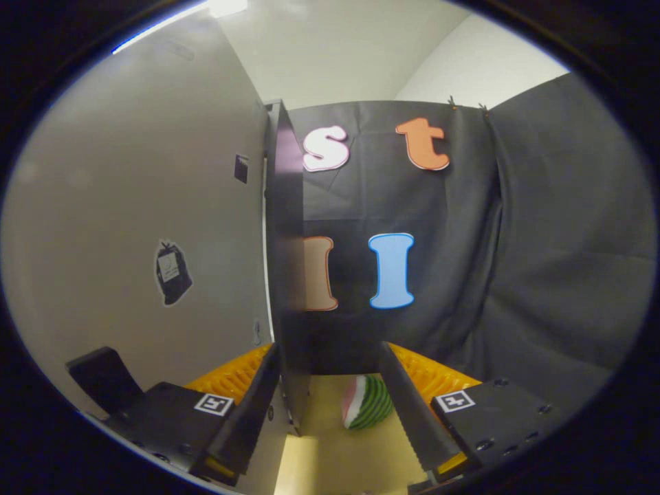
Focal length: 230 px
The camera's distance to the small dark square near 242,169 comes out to 27 cm.
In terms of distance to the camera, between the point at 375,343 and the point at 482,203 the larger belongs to the point at 375,343.
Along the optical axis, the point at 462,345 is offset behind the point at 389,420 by 27 cm.
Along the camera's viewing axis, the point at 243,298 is 28 cm out.
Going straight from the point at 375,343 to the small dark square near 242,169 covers 82 cm.
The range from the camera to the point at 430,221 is 73 cm.
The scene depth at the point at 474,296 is 71 cm.
